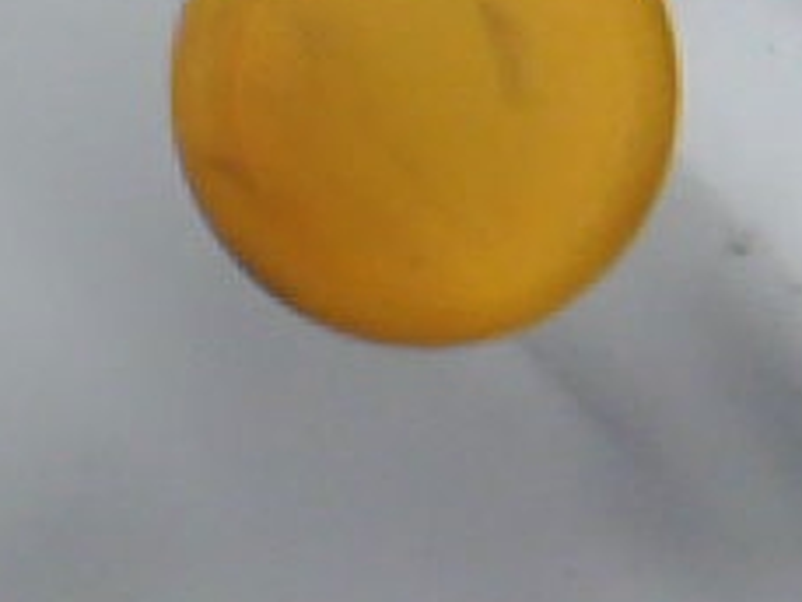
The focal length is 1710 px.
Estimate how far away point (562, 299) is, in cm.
13.0
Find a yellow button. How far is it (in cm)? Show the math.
Pixel: (422, 40)
Opposite edges: (176, 89), (677, 89)
Apparent size = 677 - 176 = 501 px
Actual size ≈ 3.7 cm
Distance = focal length × actual size / apparent size = 1710 × 3.7 / 501 = 12.6 cm
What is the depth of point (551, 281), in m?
0.128
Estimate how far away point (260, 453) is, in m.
0.205
